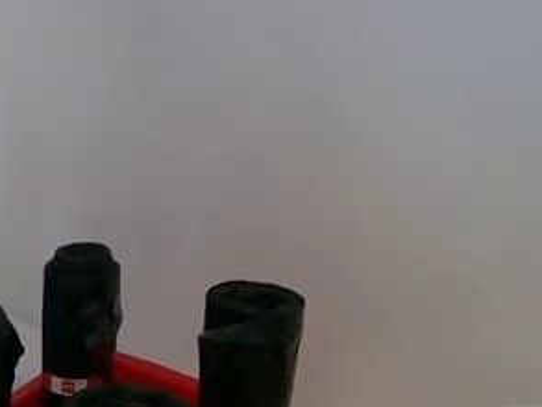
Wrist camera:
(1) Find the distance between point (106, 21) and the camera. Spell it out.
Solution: fifty-two centimetres
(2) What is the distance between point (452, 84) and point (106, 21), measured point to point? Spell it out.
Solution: twenty-four centimetres
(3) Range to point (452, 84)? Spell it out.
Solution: forty-four centimetres
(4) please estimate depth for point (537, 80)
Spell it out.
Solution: forty-two centimetres
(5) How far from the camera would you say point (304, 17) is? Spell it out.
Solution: forty-six centimetres
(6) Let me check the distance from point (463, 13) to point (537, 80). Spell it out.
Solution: five centimetres
